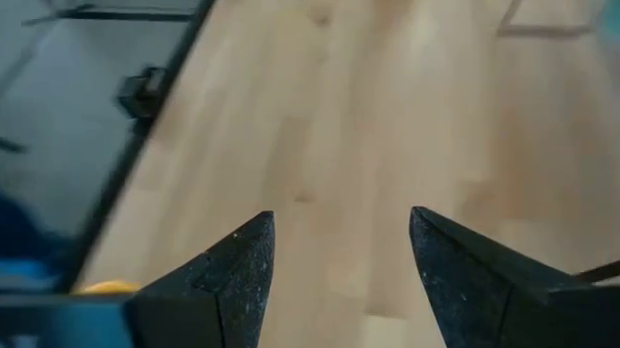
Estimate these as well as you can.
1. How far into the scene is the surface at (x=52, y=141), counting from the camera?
1653 millimetres
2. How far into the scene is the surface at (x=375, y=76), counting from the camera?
497 millimetres
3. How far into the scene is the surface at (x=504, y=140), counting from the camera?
423 millimetres
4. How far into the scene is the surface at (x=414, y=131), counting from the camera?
441 millimetres
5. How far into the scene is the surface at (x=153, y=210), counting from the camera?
411 millimetres
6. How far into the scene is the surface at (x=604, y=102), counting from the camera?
441 millimetres
